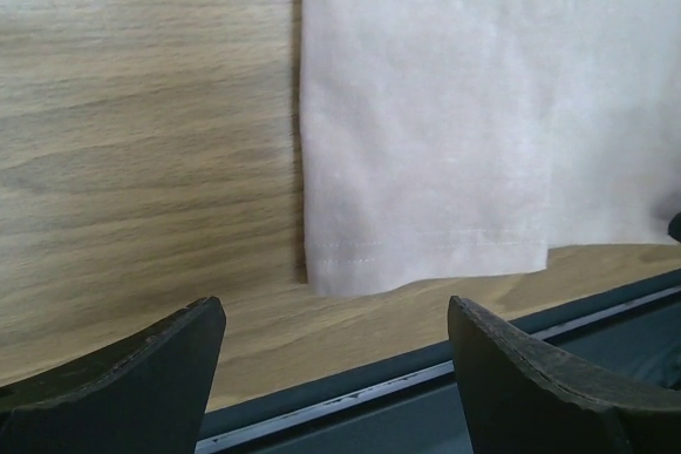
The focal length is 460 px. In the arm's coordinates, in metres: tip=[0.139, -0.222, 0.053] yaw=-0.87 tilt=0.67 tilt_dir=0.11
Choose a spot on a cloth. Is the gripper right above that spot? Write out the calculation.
Cloth: at (496, 116)
Spot straight below the gripper: (295, 264)
Offset right in the image ~ 0.093 m
Offset up in the image ~ 0.055 m
Image right, in the arm's axes = (cos(yaw), sin(yaw)) = (cos(-0.87), sin(-0.87)) = (0.645, -0.764)
Image up, in the arm's axes = (-sin(yaw), cos(yaw)) = (0.764, 0.645)
Move = offset right * image right + offset up * image up = 0.093 * (0.645, -0.764) + 0.055 * (0.764, 0.645) = (0.102, -0.036) m
Target = tip + move = (0.139, -0.222) + (0.102, -0.036) = (0.241, -0.258) m
Length of the move = sqrt(0.102**2 + (-0.036)**2) = 0.108 m
Lined up (within 0.02 m)? 0.108 >= 0.02, so no
